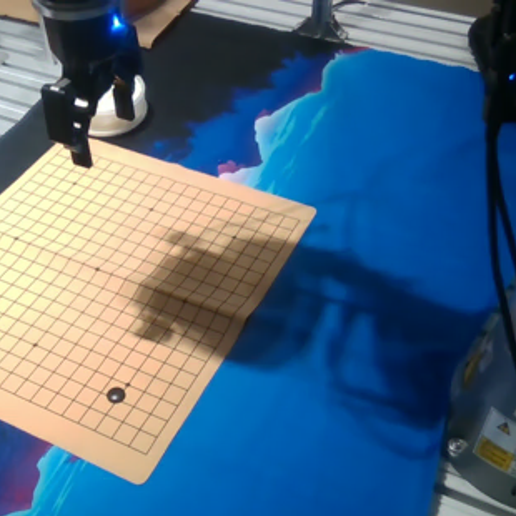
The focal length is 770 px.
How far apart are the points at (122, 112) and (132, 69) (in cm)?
5.0
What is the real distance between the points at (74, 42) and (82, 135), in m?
0.094
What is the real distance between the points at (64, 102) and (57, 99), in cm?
0.8
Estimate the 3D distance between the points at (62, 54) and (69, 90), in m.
0.036
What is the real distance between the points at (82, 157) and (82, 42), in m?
0.124
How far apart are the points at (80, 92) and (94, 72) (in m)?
0.025
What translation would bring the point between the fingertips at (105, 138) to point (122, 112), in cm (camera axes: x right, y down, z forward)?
1.6, -3.4, 2.1
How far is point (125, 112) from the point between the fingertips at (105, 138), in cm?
4.3
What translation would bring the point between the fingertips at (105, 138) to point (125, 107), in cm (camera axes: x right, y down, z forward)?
2.0, -3.8, 1.3
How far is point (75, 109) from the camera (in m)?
0.764
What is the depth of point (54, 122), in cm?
75.2
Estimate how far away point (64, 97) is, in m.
0.720
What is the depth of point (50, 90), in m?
0.723
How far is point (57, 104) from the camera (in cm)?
72.8
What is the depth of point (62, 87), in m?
0.722
